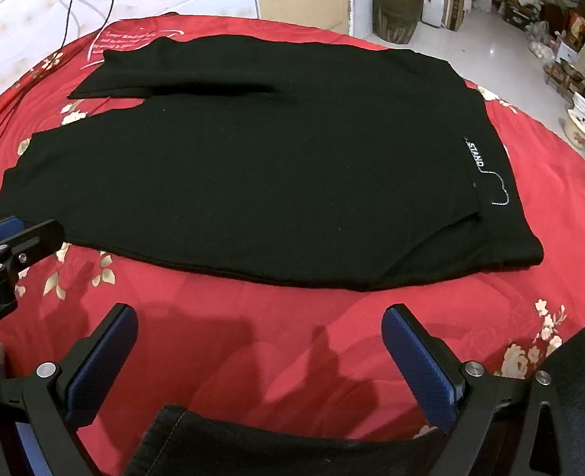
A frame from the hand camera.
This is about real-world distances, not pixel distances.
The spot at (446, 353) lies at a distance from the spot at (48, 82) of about 693 millimetres.
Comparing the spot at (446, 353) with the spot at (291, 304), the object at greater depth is the spot at (291, 304).
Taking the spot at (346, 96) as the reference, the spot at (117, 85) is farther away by 44 millimetres.
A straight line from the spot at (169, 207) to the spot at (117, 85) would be 257 millimetres long.
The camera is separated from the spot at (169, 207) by 217 millimetres.
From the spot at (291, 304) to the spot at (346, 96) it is 213 millimetres.
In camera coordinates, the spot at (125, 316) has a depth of 89 millimetres.
